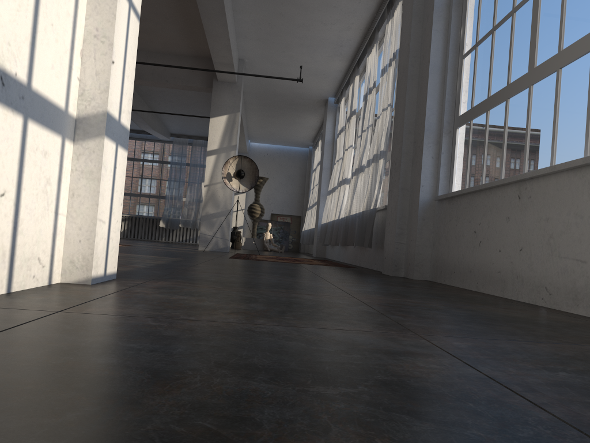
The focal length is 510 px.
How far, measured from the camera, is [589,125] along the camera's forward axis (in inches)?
119

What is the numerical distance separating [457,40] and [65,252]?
14.6 feet

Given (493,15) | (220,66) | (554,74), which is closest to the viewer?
(554,74)

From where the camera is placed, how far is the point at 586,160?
278 cm

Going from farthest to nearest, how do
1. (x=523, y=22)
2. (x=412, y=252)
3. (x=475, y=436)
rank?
(x=412, y=252) > (x=523, y=22) > (x=475, y=436)

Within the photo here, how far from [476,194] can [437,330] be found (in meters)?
2.78

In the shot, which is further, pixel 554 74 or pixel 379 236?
pixel 379 236

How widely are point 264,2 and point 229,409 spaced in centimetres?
815

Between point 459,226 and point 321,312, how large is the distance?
2.93m

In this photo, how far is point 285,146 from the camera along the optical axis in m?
19.5

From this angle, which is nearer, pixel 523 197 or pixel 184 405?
pixel 184 405

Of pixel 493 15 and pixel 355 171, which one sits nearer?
pixel 493 15

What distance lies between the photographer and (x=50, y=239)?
217 centimetres

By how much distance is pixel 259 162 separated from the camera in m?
19.4

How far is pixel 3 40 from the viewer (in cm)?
166

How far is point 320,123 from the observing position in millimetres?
15339

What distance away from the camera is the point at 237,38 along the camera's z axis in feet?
30.9

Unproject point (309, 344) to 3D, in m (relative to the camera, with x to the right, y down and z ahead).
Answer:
(-0.02, 0.29, 1.32)

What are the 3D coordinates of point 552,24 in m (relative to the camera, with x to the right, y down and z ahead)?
(1.63, -1.44, 3.53)

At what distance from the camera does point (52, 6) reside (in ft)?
6.55

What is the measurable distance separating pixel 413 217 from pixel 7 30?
4306 millimetres

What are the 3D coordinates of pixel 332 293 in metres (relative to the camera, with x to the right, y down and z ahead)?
(0.09, 0.34, 2.85)

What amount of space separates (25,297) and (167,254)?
5.14 metres
